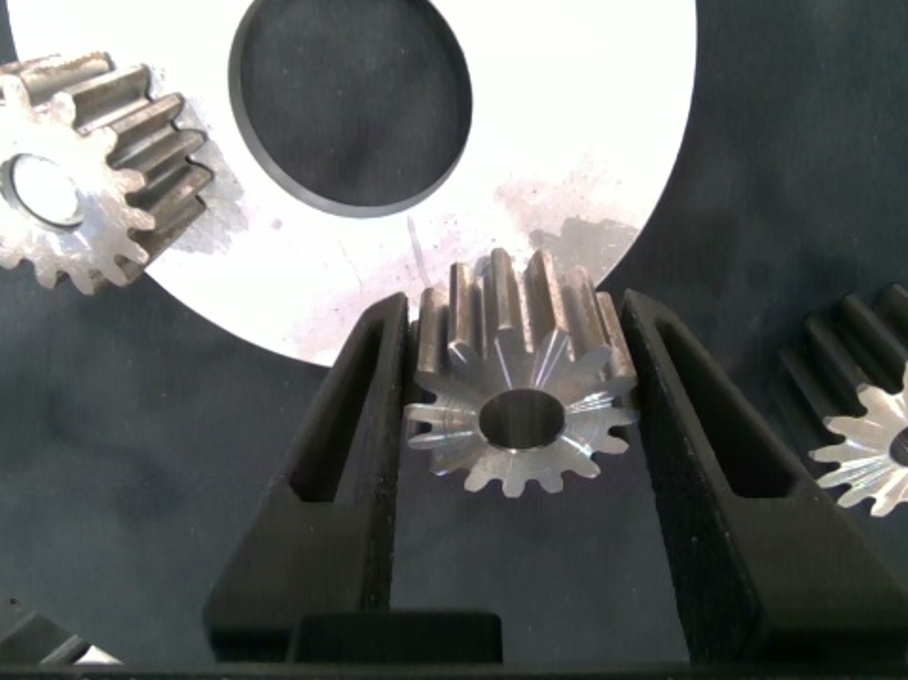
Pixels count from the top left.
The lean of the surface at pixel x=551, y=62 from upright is 89°.
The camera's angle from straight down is 33°.
